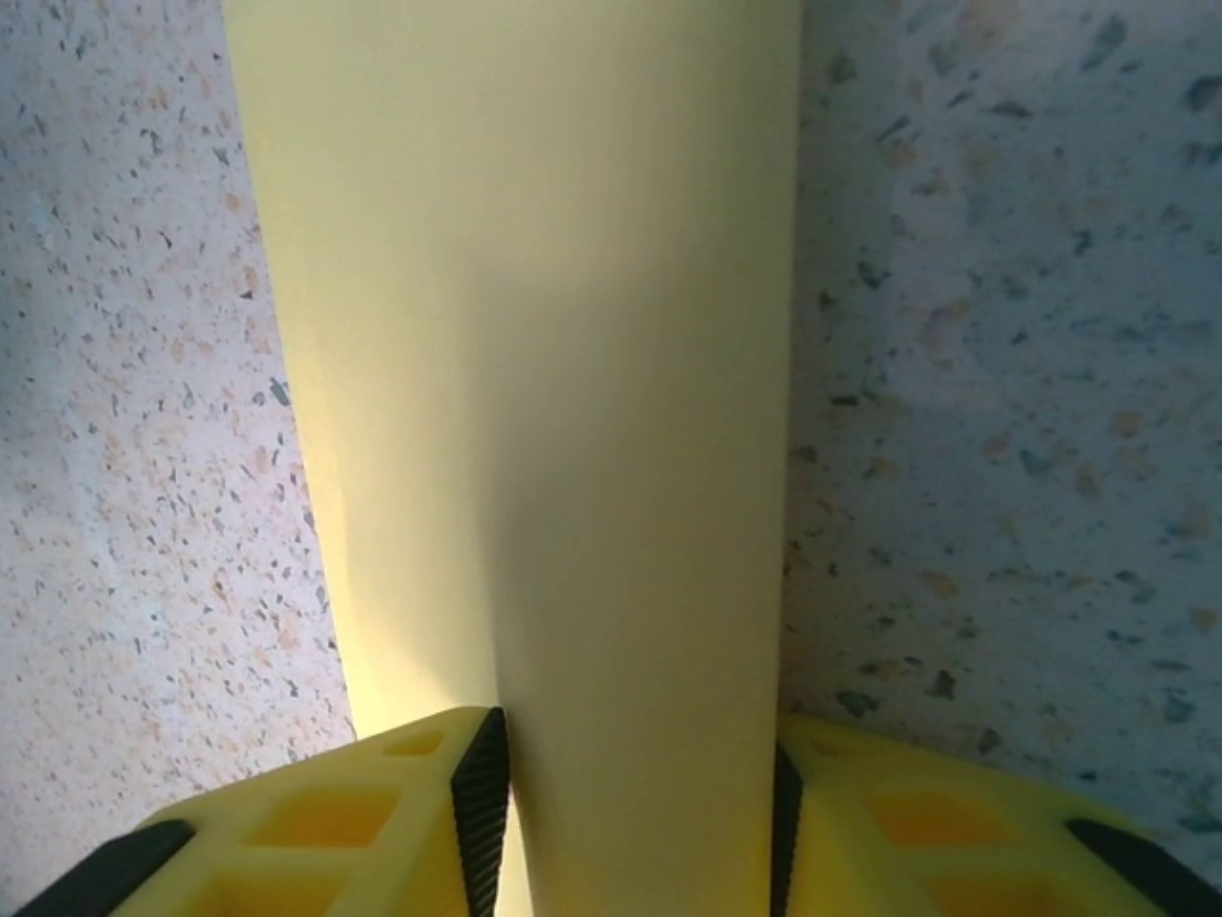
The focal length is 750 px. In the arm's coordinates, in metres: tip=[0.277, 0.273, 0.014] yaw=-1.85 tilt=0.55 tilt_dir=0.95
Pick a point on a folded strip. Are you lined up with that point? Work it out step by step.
Folded strip: pixel (554, 383)
Where the gripper would land: (624, 743)
Error right in the image ≈ -0.006 m
Error up in the image ≈ 0.045 m
Image right, in the arm's axes = (cos(yaw), sin(yaw)) = (cos(-1.85), sin(-1.85)) = (-0.276, -0.961)
Image up, in the arm's axes = (-sin(yaw), cos(yaw)) = (0.961, -0.276)
Move = error right × image right + error up × image up = -0.006 × (-0.276, -0.961) + 0.045 × (0.961, -0.276) = (0.045, -0.007) m
Goal = tip + move = (0.277, 0.273) + (0.045, -0.007) = (0.322, 0.266) m
Distance to move = √(0.045² + (-0.007)²) = 0.046 m
Lined up (within 0.02 m)? 0.046 ≥ 0.02, so no
